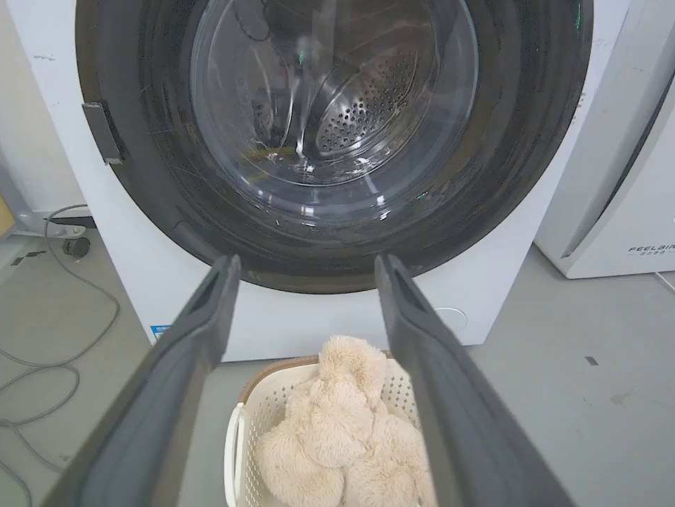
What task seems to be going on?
A gripper seems to be loading a plush item from a basket into a washing machine.
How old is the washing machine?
Can't tell from the photo.
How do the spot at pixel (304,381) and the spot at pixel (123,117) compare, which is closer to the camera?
spot at pixel (123,117)
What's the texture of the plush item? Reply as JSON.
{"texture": "fluffy"}
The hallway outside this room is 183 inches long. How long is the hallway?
The hallway is 183 inches long.
